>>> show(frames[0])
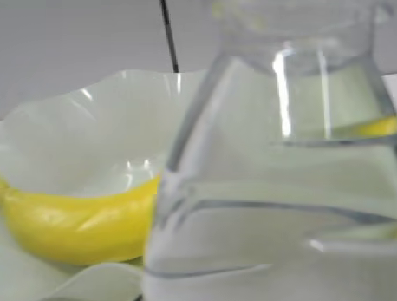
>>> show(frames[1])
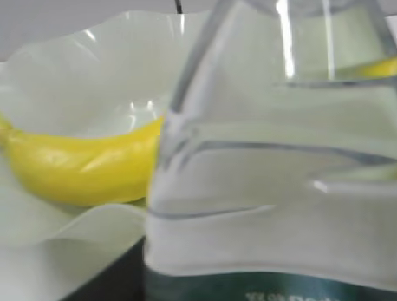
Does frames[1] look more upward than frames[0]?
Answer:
no
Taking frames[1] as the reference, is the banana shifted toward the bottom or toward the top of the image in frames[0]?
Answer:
toward the bottom
